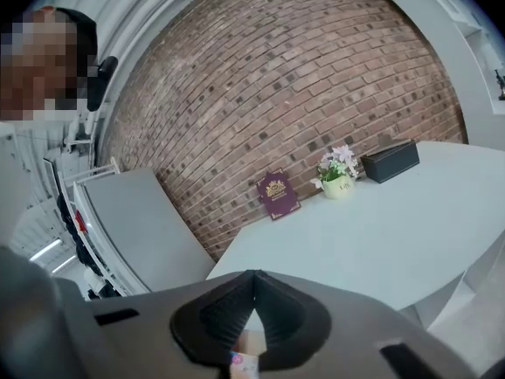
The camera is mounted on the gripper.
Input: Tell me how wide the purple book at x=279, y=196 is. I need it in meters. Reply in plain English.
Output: Edge to edge, the purple book at x=279, y=196 spans 0.149 meters.
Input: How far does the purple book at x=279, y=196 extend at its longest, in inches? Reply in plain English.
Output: The actual length of the purple book at x=279, y=196 is close to 8.5 inches.
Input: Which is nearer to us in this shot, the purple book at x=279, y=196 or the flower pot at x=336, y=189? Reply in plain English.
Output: The nearer to the camera, of the purple book at x=279, y=196 and the flower pot at x=336, y=189, is the flower pot.
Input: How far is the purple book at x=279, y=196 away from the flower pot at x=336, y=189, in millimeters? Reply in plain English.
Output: Straight-line distance, the purple book at x=279, y=196 to the flower pot at x=336, y=189: 259 millimeters.
